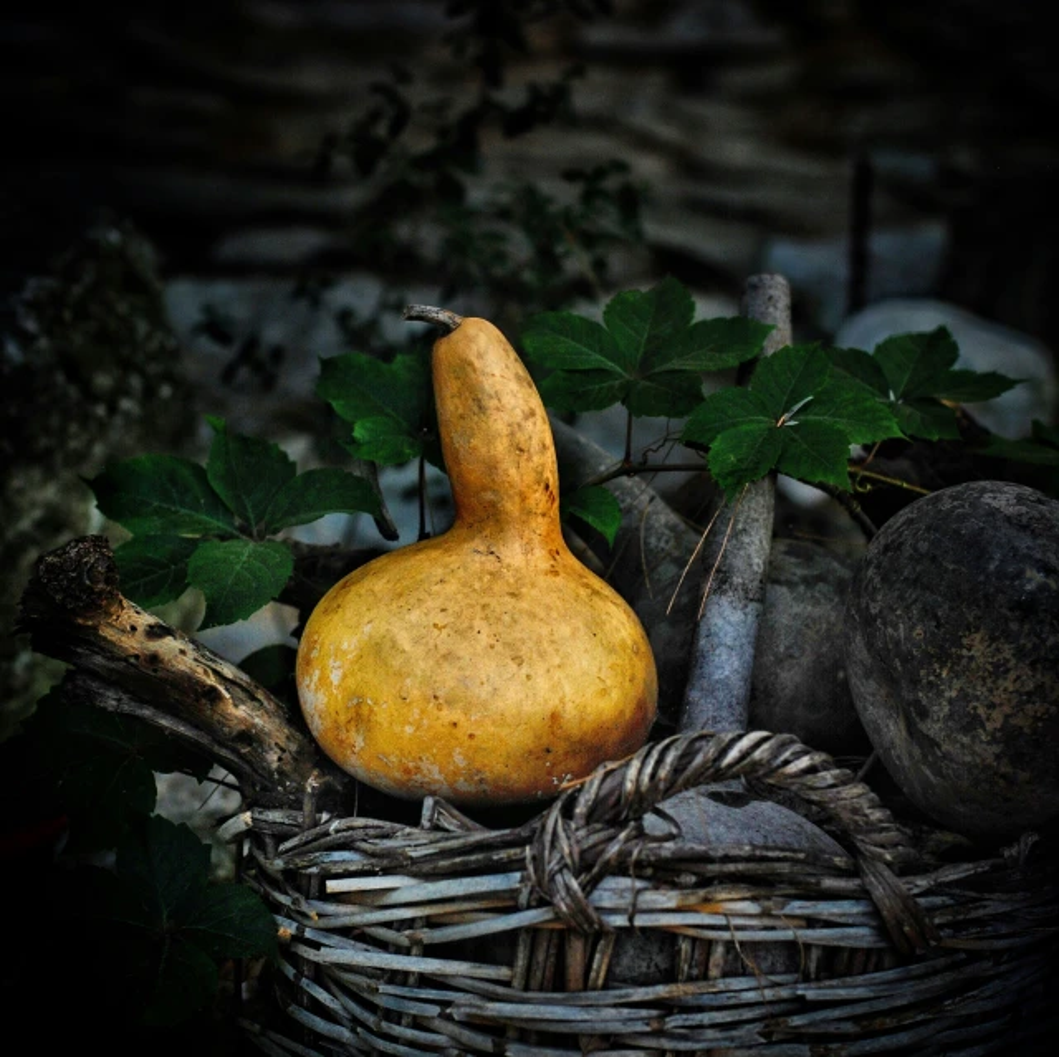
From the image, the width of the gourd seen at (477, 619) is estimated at seven inches.
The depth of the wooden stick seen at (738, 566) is thirty-eight inches.
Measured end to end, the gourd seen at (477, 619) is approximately ten inches.
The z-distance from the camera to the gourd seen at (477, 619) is thirty-four inches.
